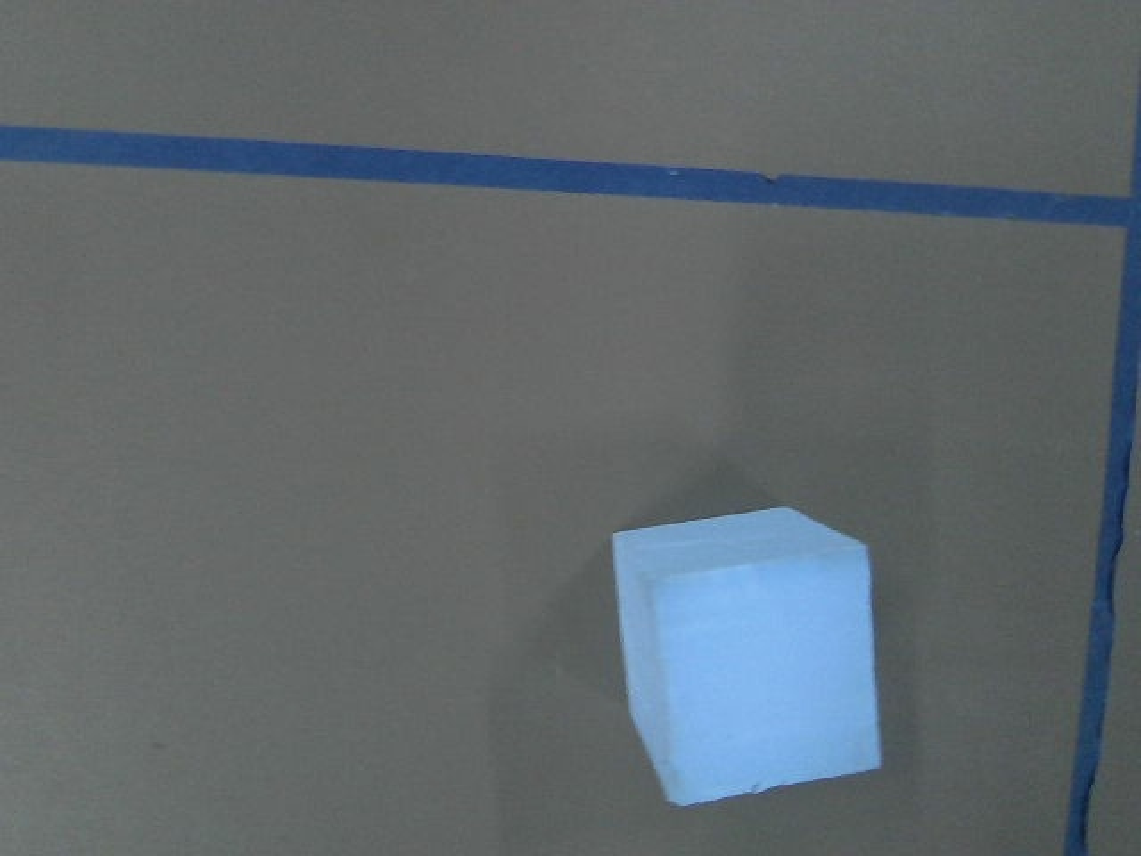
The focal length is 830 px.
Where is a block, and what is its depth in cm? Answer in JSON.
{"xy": [742, 607], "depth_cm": 21.4}
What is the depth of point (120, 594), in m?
0.26
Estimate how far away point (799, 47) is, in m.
0.27
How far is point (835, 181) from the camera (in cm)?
27.0
